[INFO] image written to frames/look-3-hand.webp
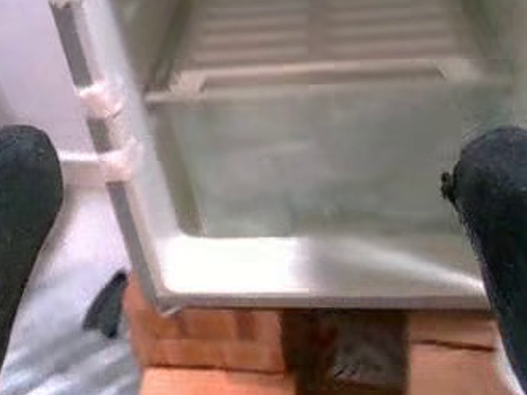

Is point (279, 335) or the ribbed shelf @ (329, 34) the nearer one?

Looking at point (279, 335) and the ribbed shelf @ (329, 34), what sits nearer the lens is the ribbed shelf @ (329, 34).

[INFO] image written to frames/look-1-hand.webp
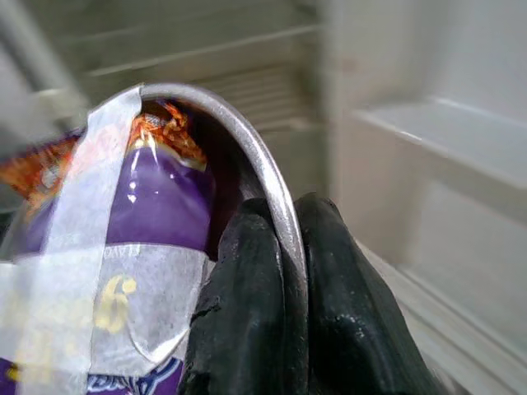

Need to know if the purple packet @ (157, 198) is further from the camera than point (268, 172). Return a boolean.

True

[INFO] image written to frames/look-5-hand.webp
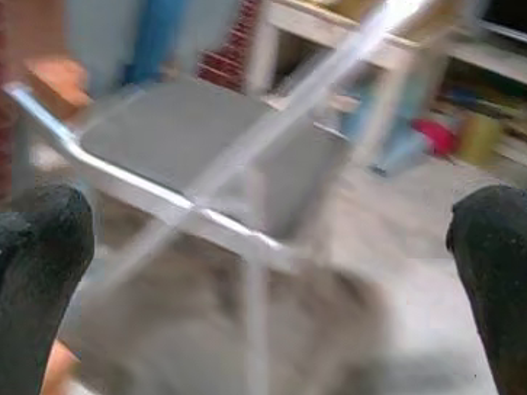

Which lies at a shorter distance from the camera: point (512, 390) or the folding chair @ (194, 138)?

The nearer to the camera, of point (512, 390) and the folding chair @ (194, 138), is point (512, 390).

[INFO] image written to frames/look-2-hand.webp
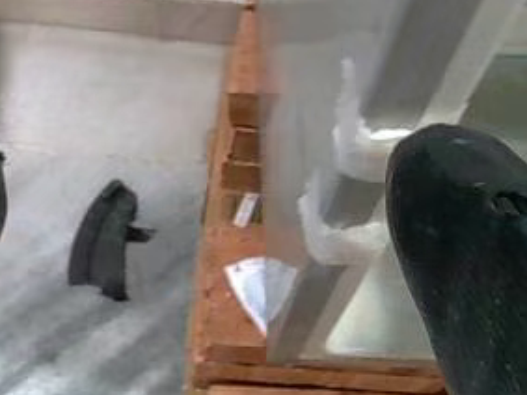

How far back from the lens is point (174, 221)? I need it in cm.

The camera sees point (174, 221) at a depth of 80.7 cm.

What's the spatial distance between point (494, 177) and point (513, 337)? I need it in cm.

The estimated distance from point (513, 337) to point (494, 177) is 1.6 cm.

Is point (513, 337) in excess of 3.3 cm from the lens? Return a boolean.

True

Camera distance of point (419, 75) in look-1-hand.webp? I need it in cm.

Point (419, 75) in look-1-hand.webp has a depth from the camera of 30.5 cm.

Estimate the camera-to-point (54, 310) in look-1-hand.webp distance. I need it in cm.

Point (54, 310) in look-1-hand.webp lies at roughly 10.4 cm from the camera.

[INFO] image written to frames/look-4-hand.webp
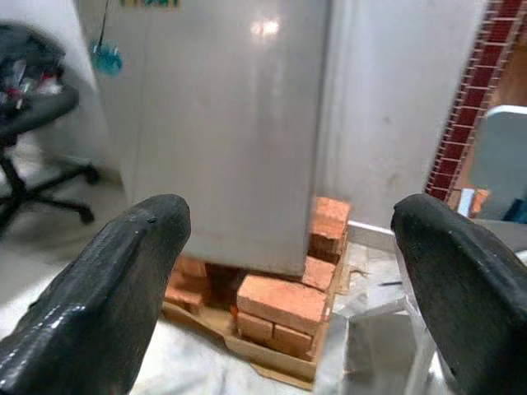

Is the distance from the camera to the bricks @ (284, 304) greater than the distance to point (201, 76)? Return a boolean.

True

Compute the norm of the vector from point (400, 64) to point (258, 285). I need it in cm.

The distance of point (400, 64) from point (258, 285) is about 64.9 cm.

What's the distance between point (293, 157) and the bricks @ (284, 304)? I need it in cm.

From point (293, 157) to the bricks @ (284, 304) it is 35.3 cm.

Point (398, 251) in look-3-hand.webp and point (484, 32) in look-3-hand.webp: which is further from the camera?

Out of point (398, 251) in look-3-hand.webp and point (484, 32) in look-3-hand.webp, the one further from the camera is point (398, 251) in look-3-hand.webp.

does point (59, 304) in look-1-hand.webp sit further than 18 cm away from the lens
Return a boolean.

False

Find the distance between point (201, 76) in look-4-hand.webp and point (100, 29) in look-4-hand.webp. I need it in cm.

Between point (201, 76) in look-4-hand.webp and point (100, 29) in look-4-hand.webp, the distance is 19.2 cm.

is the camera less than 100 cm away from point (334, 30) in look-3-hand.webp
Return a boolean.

True

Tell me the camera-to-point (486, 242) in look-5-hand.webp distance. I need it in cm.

In camera coordinates, point (486, 242) in look-5-hand.webp has a depth of 9.2 cm.

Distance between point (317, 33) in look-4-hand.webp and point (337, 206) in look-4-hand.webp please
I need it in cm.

Point (337, 206) in look-4-hand.webp lies at a distance from point (317, 33) in look-4-hand.webp of about 60.2 cm.

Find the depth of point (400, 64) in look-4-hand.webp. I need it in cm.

The range from the camera to point (400, 64) in look-4-hand.webp is 82.5 cm.

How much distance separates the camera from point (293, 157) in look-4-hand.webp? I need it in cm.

Looking through the camera, point (293, 157) in look-4-hand.webp is about 61.4 cm away.

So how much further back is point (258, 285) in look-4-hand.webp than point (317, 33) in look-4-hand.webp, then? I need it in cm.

Measured from the camera, point (258, 285) in look-4-hand.webp sits behind point (317, 33) in look-4-hand.webp by 30.8 cm.

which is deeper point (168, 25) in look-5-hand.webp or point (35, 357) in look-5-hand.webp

Between point (168, 25) in look-5-hand.webp and point (35, 357) in look-5-hand.webp, the greater distance from the camera belongs to point (168, 25) in look-5-hand.webp.

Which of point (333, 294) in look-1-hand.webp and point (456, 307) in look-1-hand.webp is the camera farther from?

Between point (333, 294) in look-1-hand.webp and point (456, 307) in look-1-hand.webp, the object deeper in the scene is point (456, 307) in look-1-hand.webp.

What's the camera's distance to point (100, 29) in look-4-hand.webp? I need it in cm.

Relative to the camera, point (100, 29) in look-4-hand.webp sits at a depth of 56.8 cm.

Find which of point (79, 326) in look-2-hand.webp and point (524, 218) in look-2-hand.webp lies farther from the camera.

From the camera's viewpoint, the farther of point (79, 326) in look-2-hand.webp and point (524, 218) in look-2-hand.webp is point (79, 326) in look-2-hand.webp.

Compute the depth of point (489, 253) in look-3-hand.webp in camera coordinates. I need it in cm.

From the lens, point (489, 253) in look-3-hand.webp is about 9.5 cm away.

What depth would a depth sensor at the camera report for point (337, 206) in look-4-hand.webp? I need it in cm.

The camera is separated from point (337, 206) in look-4-hand.webp by 100.7 cm.

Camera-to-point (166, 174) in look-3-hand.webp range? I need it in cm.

The z-distance from the camera to point (166, 174) in look-3-hand.webp is 73.9 cm.

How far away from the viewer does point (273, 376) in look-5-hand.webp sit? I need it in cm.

Looking through the camera, point (273, 376) in look-5-hand.webp is about 102.4 cm away.

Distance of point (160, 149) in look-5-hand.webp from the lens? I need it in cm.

The estimated depth of point (160, 149) in look-5-hand.webp from the camera is 83.7 cm.

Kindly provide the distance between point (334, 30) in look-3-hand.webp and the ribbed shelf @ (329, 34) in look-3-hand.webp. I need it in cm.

Point (334, 30) in look-3-hand.webp and the ribbed shelf @ (329, 34) in look-3-hand.webp are 1.0 cm apart.

